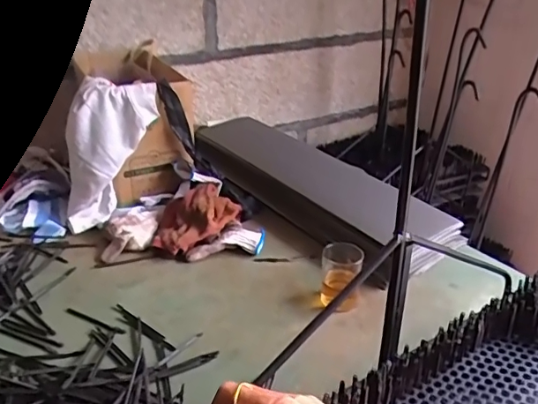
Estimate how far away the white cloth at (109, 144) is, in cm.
88.4
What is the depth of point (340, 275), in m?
0.682
